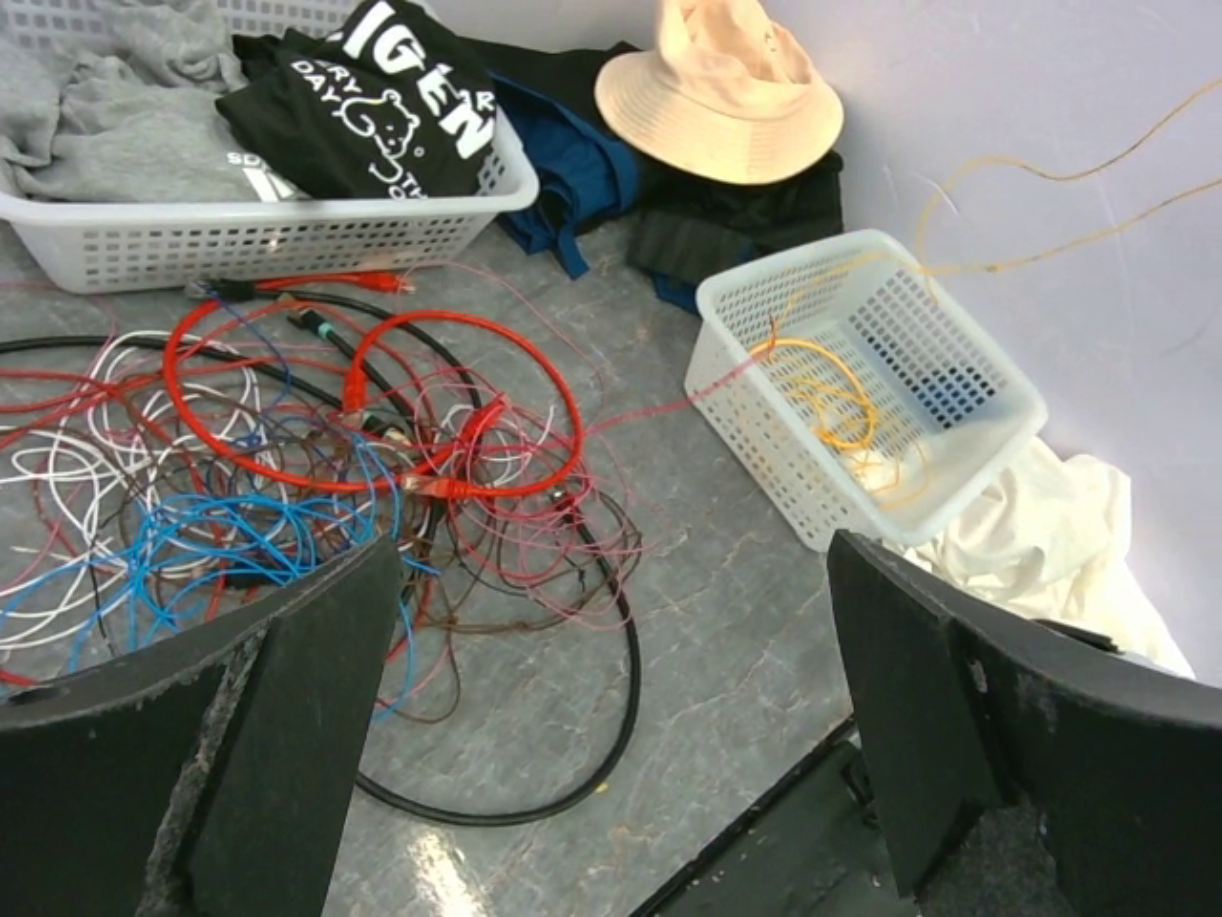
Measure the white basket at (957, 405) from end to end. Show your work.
Physical size ≈ 26.5 cm
Edges: (743, 265), (959, 510)
Apparent size = √((959 - 743)² + (510 - 265)²) = 327 px
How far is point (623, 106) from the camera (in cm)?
71.6
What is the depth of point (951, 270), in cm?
78.4
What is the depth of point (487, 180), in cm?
58.7
